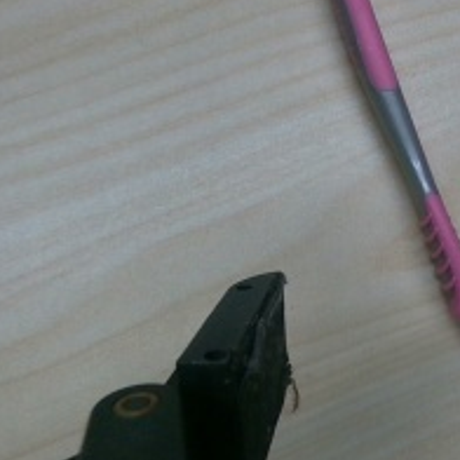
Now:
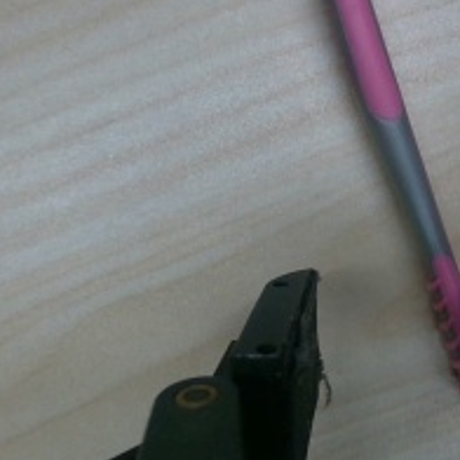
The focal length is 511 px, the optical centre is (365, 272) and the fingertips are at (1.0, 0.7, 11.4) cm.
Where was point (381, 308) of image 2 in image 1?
[384, 245]
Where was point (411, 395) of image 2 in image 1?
[410, 321]
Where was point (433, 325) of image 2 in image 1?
[428, 260]
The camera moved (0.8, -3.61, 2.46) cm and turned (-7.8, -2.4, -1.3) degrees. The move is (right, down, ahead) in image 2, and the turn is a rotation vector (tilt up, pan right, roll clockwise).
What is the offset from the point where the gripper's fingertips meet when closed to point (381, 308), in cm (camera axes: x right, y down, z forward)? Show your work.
Match in image 1: (384, 245)
Lens distortion: small
Corrected for the turn = (384, 245) rotated by (7.8, 2.4, 1.3) degrees = (407, 175)
Shift in y = 175 - 308 = -133 px
Pixels from centre = 175 - 272 = -97 px
Depth = (focal length * move down - pixels from centre * move ahead) / shift = (511 * (-3.61) - (-97) * 2.46) / (-133) = (-1844.71 - (-238.62)) / (-133) = -1606.09 / (-133) = 12.1 cm
Right of the camera = (x - centre x) * depth / focal length = (381 - 365) * 12.1 / 511 = 0.4 cm
Down from the camera = (y - centre y) * depth / focal length = (308 - 272) * 12.1 / 511 = 0.9 cm
Offset = (right, down, depth) - fingertips = (0.4, 0.9, 12.1) - (1.0, 0.7, 11.4) = (-0.6, 0.2, 0.7) cm
If I closed now, would that point be between the fingertips? maybe
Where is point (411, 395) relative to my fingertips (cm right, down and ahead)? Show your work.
Match in image 1: (410, 321)
Lens distortion: small
Corrected for the turn = (410, 321) rotated by (7.8, 2.4, 1.3) degrees = (431, 253)
Shift in y = 253 - 395 = -142 px
Pixels from centre = 253 - 272 = -19 px
Depth = (focal length * move down - pixels from centre * move ahead) / shift = (511 * (-3.61) - (-19) * 2.46) / (-142) = (-1844.71 - (-46.74)) / (-142) = -1797.97 / (-142) = 12.7 cm
Right of the camera = (x - centre x) * depth / focal length = (411 - 365) * 12.7 / 511 = 1.1 cm
Down from the camera = (y - centre y) * depth / focal length = (395 - 272) * 12.7 / 511 = 3.1 cm
Offset = (right, down, depth) - fingertips = (1.1, 3.1, 12.7) - (1.0, 0.7, 11.4) = (0.1, 2.4, 1.3) cm
If I closed now, would that point be between the fingertips? no
